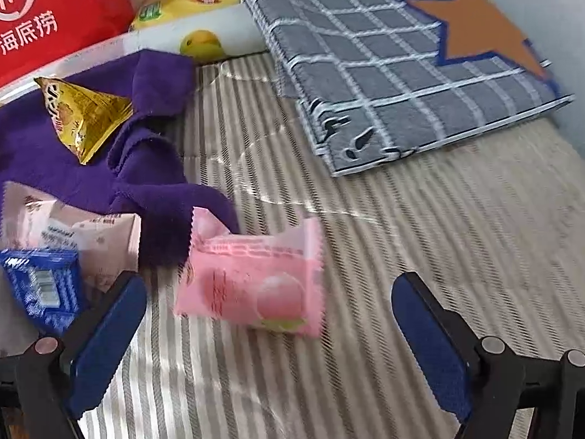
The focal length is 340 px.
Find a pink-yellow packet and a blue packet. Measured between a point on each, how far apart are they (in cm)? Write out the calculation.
Pink-yellow packet: at (257, 281), depth ~ 14.1 cm
Blue packet: at (44, 276), depth ~ 12.4 cm
Offset in the image plane ~ 9.7 cm
Depth offset = 14.1 - 12.4 = 1.7 cm
Total distance = sqrt(offset in the image plane**2 + depth offset**2) = sqrt(9.7**2 + 1.7**2) = 9.8 cm
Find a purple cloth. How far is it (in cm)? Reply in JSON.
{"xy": [136, 174], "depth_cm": 17.4}
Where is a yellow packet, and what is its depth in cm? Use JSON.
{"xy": [84, 115], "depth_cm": 23.1}
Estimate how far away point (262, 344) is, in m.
0.140
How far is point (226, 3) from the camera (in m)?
0.363
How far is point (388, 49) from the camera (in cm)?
24.5
